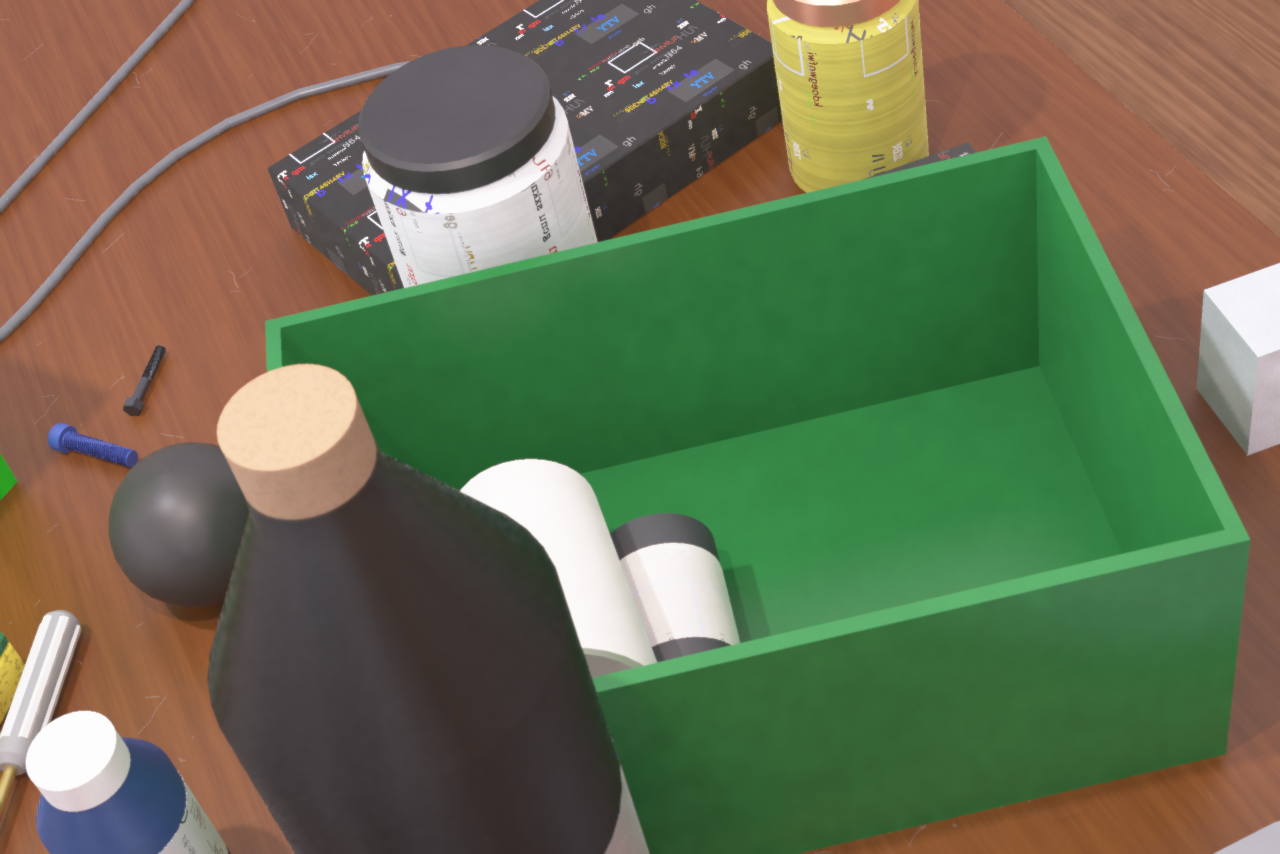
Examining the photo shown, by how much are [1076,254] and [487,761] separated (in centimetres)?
34.1

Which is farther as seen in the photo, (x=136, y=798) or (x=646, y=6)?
(x=646, y=6)

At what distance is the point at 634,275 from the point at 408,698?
322mm

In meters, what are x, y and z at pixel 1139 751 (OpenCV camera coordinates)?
(0.170, 0.111, 0.641)

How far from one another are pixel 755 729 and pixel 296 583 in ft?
0.747

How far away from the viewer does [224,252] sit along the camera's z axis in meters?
0.927

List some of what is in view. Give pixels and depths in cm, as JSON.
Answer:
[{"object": "ball", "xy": [179, 524], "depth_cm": 72.7}]

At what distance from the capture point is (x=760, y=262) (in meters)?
0.716

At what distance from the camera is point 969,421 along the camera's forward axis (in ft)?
2.523

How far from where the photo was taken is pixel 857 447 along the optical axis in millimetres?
770

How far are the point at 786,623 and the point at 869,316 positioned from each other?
0.127 metres

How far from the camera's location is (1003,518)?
2.404 ft

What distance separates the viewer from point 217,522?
73.2cm

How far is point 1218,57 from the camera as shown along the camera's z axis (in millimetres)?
2252

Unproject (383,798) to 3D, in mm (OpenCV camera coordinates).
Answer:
(-58, 84, 423)

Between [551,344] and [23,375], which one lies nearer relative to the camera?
[551,344]

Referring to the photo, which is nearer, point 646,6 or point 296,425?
point 296,425

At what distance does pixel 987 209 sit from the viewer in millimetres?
715
